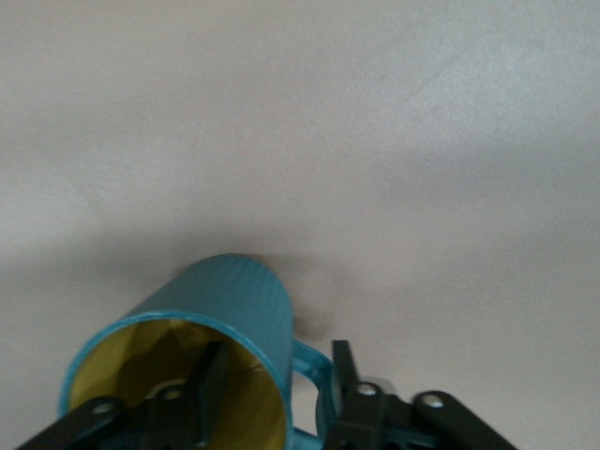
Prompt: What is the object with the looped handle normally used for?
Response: Holding beverages for drinking

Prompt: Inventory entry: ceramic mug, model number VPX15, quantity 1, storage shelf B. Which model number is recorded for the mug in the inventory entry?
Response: VPX15

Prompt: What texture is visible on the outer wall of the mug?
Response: The outer wall of the mug has fine parallel ridges.

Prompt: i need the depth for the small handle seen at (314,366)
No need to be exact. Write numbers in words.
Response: eighteen centimetres

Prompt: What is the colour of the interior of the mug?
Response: Yellow

